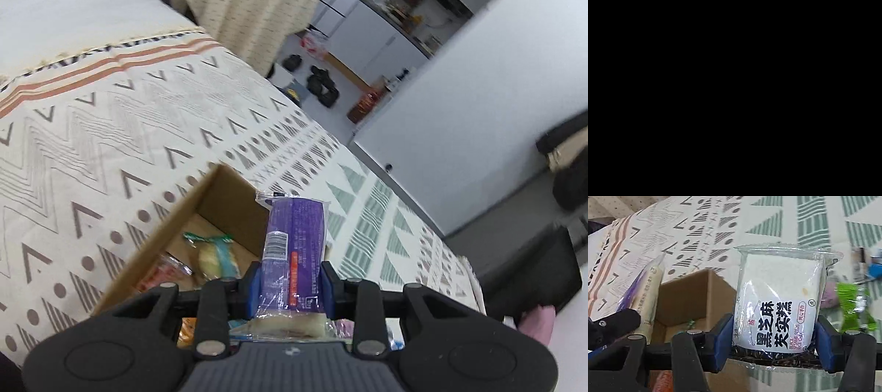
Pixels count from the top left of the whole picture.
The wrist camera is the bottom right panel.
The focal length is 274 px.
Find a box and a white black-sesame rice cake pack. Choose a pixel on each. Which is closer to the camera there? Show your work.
Box: at (694, 302), depth ≈ 35.7 cm
White black-sesame rice cake pack: at (780, 302), depth ≈ 12.0 cm
Depths: 12.0 < 35.7
Answer: white black-sesame rice cake pack
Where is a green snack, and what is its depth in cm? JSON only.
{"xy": [855, 309], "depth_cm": 28.2}
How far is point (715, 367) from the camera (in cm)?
9.3
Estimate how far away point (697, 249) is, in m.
0.536
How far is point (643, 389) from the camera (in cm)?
5.5
